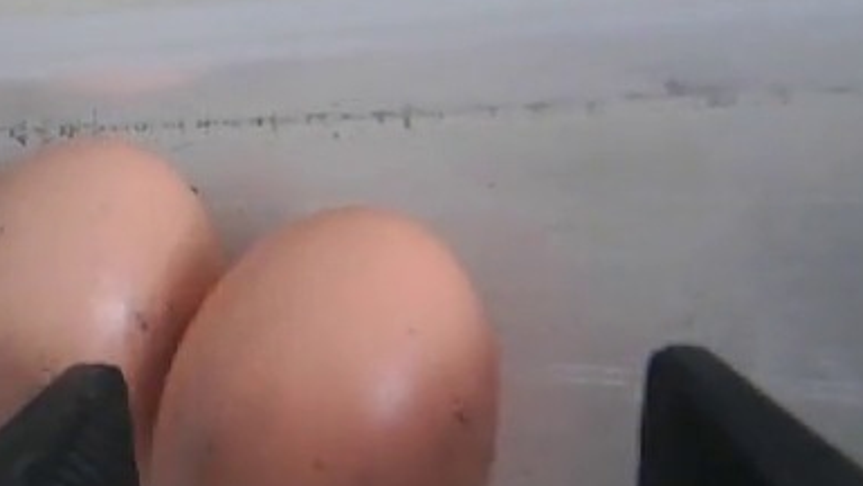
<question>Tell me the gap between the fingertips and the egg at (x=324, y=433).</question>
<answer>About 0.6 cm from the egg at (x=324, y=433).</answer>
